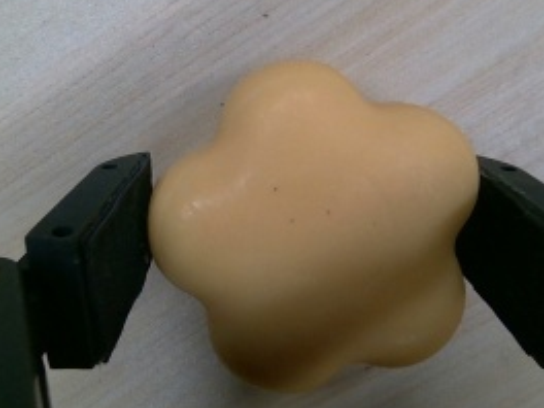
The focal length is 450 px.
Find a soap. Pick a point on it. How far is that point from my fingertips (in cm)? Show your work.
Where the fingertips would meet: pixel (312, 209), depth ~ 11.2 cm
Soap: pixel (310, 213), depth ~ 7.5 cm
Ahead = object depth - fingertip depth = 7.5 - 11.2 = -3.7 cm
Right of the fingertips ~ -0.4 cm
Down from the fingertips ~ -0.1 cm
Distance = sqrt(ahead**2 + right**2 + down**2) = sqrt((-3.7)**2 + (-0.4)**2 + (-0.1)**2) = 3.7 cm
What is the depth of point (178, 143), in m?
0.111
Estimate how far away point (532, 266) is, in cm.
7.4
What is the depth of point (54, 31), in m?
0.108
